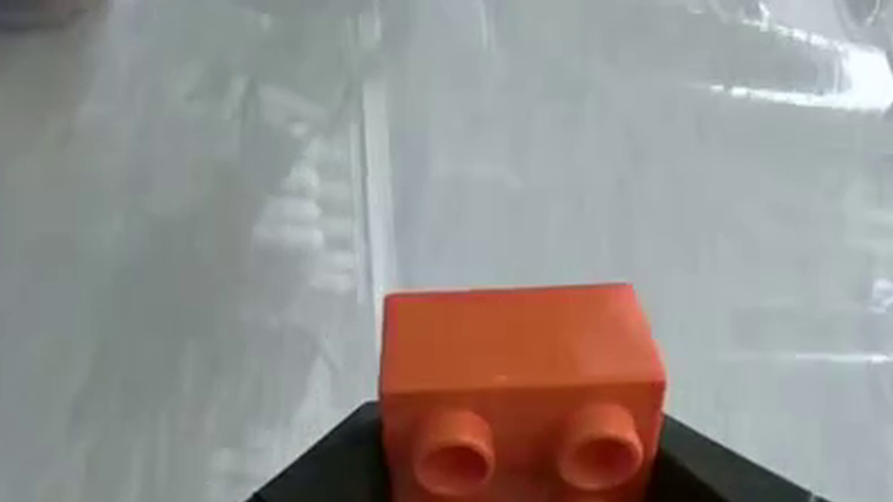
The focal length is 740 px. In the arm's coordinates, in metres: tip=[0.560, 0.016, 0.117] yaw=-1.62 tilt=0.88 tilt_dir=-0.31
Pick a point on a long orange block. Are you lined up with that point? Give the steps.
Long orange block: at (518, 448)
Spot straight below the gripper: (505, 437)
Offset right in the image ≈ -0.007 m
Offset up in the image ≈ -0.008 m
Image right, in the arm's axes = (cos(yaw), sin(yaw)) = (cos(-1.62), sin(-1.62)) = (-0.049, -0.999)
Image up, in the arm's axes = (-sin(yaw), cos(yaw)) = (0.999, -0.049)
Move = offset right · image right + offset up · image up = -0.007 · (-0.049, -0.999) + (-0.008) · (0.999, -0.049) = (-0.008, 0.007) m
Target = tip + move = (0.560, 0.016) + (-0.008, 0.007) = (0.552, 0.023) m
Distance to move = √((-0.008)² + 0.007²) = 0.011 m
Lined up (within 0.02 m)? 0.011 < 0.02, so yes
